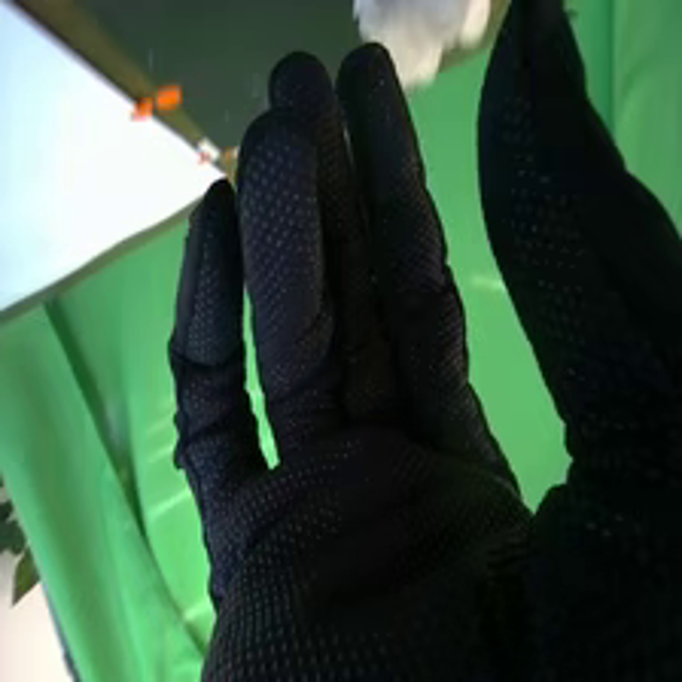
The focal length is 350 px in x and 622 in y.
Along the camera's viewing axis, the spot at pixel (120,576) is 88.4 centimeters out.
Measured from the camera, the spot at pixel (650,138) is 87.3 centimeters away.
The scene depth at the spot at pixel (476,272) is 89.1 centimeters.
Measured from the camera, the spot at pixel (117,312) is 82.9 centimeters away.
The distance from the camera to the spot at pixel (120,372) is 84.1 centimeters.
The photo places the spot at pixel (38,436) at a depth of 82.4 centimeters.
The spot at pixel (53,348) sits 81.2 centimeters from the camera.
